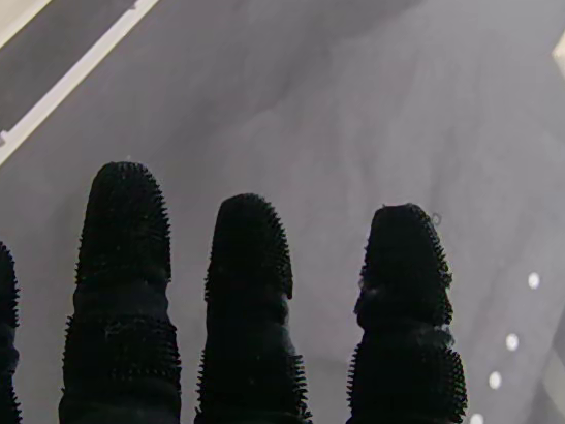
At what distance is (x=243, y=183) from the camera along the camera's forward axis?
0.545 m

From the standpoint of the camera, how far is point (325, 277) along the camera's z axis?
23.43 inches

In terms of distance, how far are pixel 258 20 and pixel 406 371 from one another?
49.5 cm

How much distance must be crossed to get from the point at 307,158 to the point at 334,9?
0.161 meters

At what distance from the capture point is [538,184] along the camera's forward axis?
2.544 feet

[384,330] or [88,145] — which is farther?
[88,145]

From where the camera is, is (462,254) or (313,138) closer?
(313,138)

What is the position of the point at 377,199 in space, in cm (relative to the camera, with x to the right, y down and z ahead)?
(10.2, -1.4, 63.0)

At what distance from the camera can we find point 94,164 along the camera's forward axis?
0.469 metres

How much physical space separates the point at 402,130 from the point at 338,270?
177mm

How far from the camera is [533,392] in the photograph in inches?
30.10

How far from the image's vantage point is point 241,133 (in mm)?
543

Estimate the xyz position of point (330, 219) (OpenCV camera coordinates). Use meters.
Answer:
(0.048, 0.008, 0.598)

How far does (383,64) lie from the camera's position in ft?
2.083

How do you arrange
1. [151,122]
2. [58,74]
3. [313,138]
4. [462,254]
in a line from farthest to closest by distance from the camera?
[462,254], [313,138], [151,122], [58,74]

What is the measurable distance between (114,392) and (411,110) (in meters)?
0.610

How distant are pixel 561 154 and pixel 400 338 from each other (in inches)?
30.78

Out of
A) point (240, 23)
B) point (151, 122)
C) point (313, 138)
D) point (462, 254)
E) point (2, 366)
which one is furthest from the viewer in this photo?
point (462, 254)

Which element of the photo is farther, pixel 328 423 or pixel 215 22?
pixel 328 423

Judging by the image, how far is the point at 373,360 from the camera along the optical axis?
0.112 metres

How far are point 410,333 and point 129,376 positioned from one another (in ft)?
0.177

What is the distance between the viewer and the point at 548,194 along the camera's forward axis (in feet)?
2.579

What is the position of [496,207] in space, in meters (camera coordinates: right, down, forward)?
(0.265, -0.006, 0.731)
